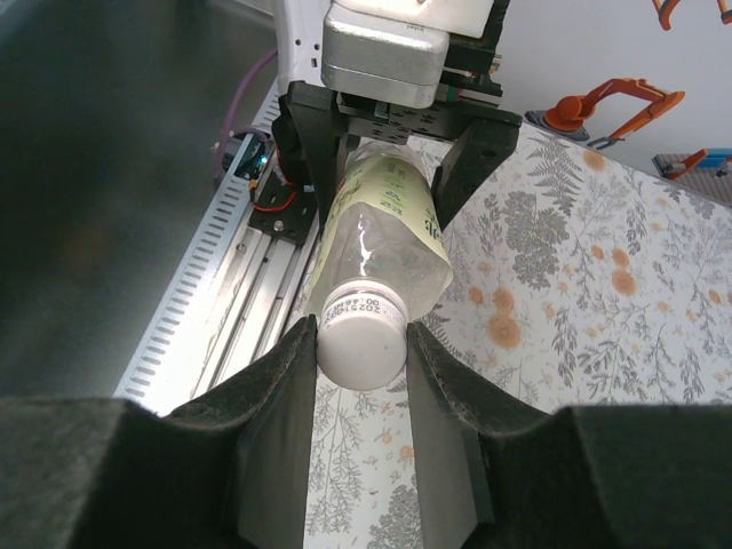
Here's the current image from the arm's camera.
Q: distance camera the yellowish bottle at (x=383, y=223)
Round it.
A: 18 centimetres.
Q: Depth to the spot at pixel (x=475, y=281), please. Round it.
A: 58 centimetres.
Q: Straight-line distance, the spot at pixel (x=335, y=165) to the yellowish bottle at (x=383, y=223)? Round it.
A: 8 centimetres.
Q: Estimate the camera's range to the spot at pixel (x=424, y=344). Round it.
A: 12 centimetres.
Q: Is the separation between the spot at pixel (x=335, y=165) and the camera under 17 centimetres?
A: No.
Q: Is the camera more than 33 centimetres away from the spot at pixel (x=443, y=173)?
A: No.
